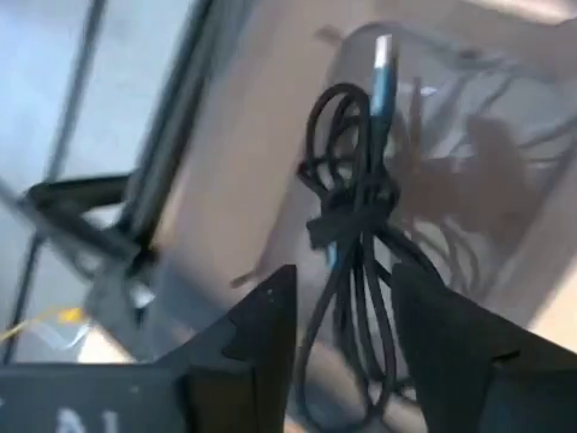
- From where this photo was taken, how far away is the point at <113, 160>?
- 139.4 cm.
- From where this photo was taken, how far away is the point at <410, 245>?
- 17.4 cm.
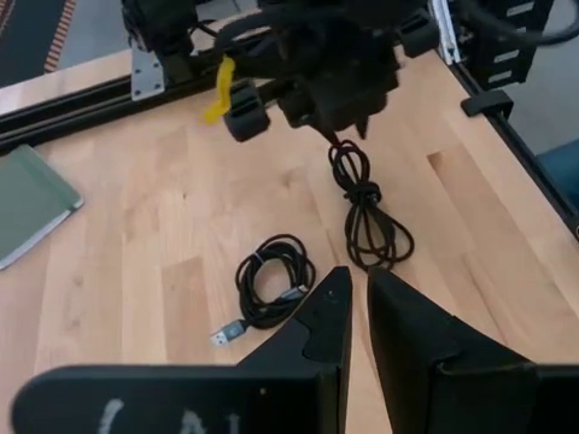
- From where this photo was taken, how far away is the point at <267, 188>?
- 48.1 cm.
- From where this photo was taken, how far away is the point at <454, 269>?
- 37.2 cm.
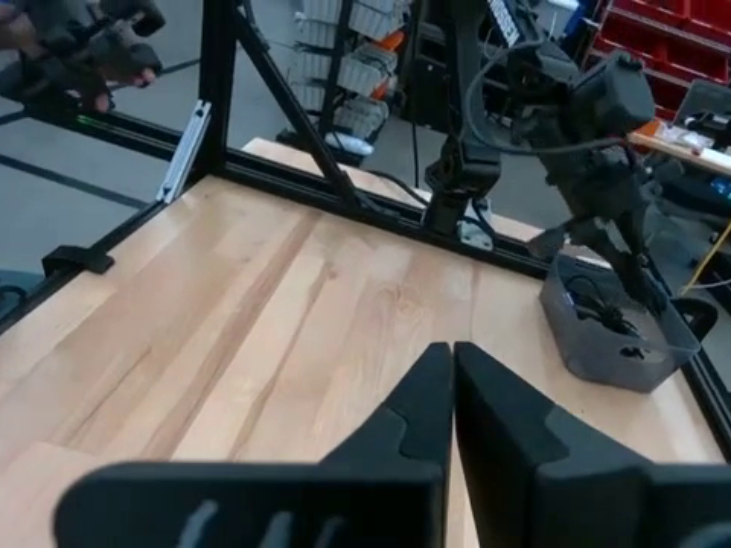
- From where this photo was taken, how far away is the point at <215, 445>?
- 39.2 cm.
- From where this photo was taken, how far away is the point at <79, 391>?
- 40.4 cm.
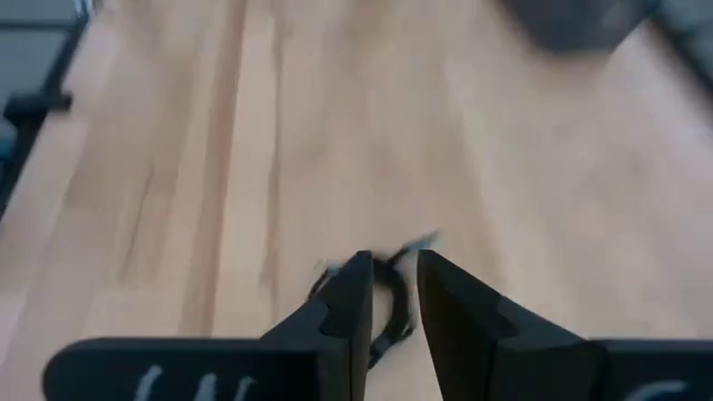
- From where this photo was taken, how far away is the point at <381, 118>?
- 37.4 cm.
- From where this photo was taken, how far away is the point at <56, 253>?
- 28.3 cm.
